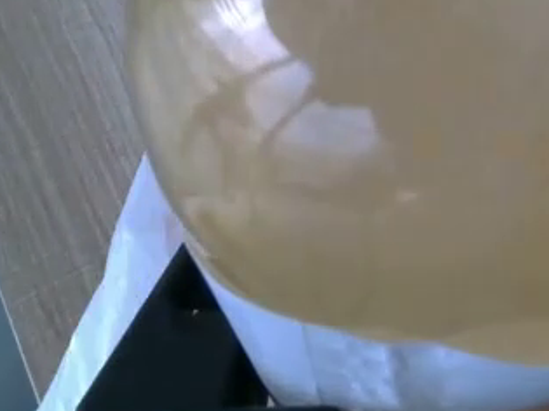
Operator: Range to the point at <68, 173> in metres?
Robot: 0.264 m.
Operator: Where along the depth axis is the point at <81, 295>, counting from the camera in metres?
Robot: 0.242 m.
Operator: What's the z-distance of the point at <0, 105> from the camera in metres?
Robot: 0.279 m.
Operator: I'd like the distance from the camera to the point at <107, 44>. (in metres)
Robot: 0.288 m.
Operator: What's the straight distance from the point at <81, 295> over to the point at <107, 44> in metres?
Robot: 0.121 m.
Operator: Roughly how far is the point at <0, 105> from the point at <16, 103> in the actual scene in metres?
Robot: 0.007 m.
